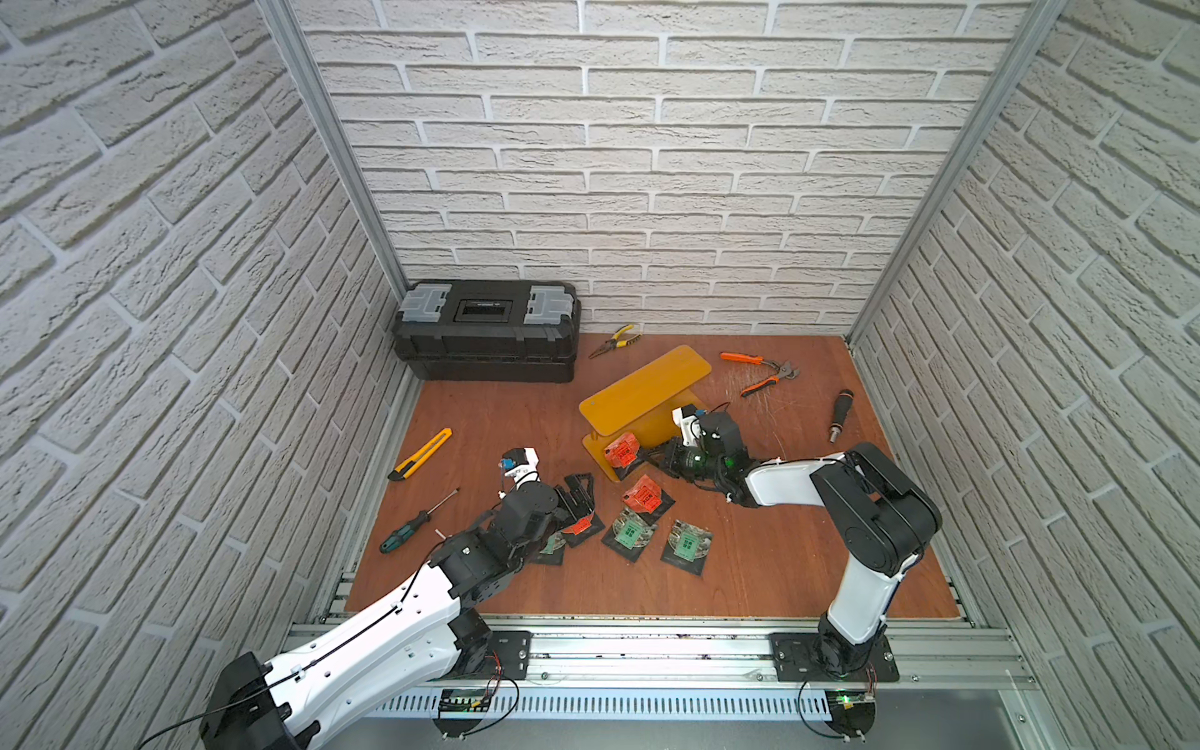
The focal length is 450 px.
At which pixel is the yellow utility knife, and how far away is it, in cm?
(420, 453), 98.5 cm
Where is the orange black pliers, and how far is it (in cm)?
(785, 371), 114.5 cm
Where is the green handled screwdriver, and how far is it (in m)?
(400, 535), 0.862 m
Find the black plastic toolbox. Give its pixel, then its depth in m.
(519, 332), 0.998 m
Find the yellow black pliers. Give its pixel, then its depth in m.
(604, 348), 1.198 m
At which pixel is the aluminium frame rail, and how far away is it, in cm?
(564, 659), 76.8 cm
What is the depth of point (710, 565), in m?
0.854
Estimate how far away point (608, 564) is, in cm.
85.6
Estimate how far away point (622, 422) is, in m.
0.886
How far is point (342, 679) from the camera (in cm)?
44.7
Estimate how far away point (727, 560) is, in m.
0.863
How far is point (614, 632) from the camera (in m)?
0.788
